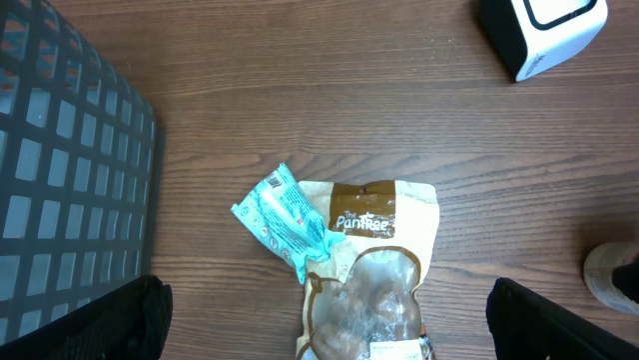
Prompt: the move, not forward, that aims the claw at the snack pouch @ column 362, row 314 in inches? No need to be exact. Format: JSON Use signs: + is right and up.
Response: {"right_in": 2, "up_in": -7}

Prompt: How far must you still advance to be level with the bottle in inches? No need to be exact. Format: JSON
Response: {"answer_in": 7}

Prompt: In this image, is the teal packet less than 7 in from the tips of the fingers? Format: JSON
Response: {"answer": false}

